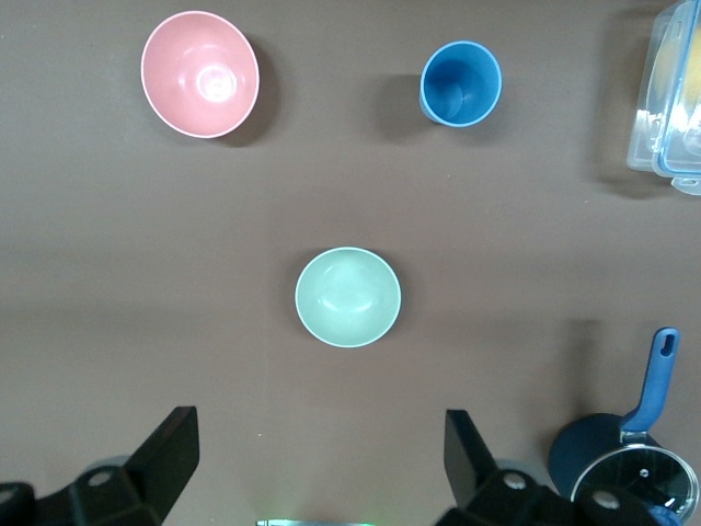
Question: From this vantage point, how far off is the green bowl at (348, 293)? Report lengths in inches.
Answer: Roughly 23.2 in

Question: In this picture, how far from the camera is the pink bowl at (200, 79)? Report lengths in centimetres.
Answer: Roughly 52.2 cm

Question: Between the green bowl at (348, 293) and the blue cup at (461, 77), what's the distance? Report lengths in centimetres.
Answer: Roughly 30.7 cm

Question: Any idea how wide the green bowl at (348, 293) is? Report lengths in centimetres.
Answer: Roughly 13.8 cm

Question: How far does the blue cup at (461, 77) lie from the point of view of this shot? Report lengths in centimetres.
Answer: Roughly 49.7 cm

